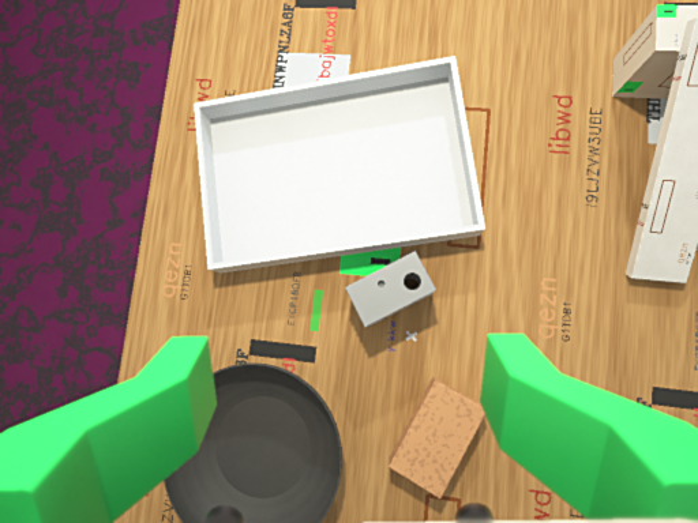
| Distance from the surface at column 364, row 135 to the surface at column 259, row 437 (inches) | 11 |
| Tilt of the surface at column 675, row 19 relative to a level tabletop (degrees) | 0 |
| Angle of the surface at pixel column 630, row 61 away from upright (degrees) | 0 |
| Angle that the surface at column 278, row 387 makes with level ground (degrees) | 30 |
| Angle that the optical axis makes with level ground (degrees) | 80 |
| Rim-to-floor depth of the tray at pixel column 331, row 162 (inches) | 1 |
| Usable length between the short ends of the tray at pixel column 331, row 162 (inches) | 9 |
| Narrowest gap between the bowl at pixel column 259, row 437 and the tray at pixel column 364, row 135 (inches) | 3 |
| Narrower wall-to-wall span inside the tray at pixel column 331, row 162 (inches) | 6 |
